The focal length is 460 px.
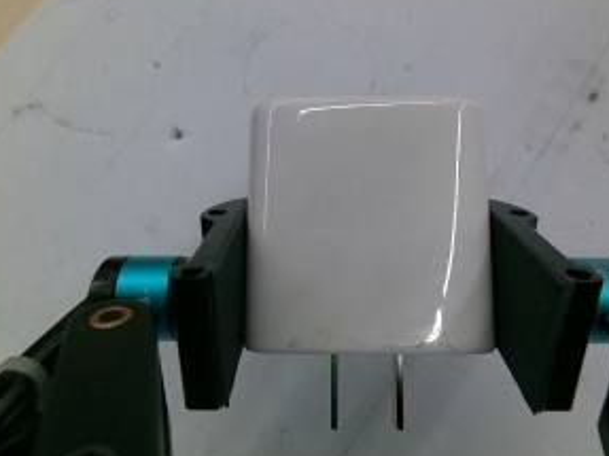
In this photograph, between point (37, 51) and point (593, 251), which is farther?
point (37, 51)

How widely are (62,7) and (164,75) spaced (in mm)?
60

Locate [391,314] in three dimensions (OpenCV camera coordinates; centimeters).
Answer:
(1.7, 1.6, 8.7)

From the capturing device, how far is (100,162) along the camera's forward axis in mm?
176

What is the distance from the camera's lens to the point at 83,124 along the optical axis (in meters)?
0.182

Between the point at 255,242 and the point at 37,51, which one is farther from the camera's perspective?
the point at 37,51

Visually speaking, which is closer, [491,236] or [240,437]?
[491,236]

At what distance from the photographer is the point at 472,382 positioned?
0.138 m

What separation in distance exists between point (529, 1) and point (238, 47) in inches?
4.37

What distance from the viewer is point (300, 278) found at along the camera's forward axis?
8.9 cm

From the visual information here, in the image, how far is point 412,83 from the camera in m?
0.166

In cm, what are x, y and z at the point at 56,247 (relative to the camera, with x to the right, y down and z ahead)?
(-9.0, 0.7, 17.0)

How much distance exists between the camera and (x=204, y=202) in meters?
0.166

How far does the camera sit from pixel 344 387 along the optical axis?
144 millimetres

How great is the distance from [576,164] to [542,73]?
0.117ft

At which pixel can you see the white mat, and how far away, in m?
(64,111), 0.184 m

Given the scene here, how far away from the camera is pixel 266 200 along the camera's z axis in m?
0.091

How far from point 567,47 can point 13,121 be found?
21.3 centimetres
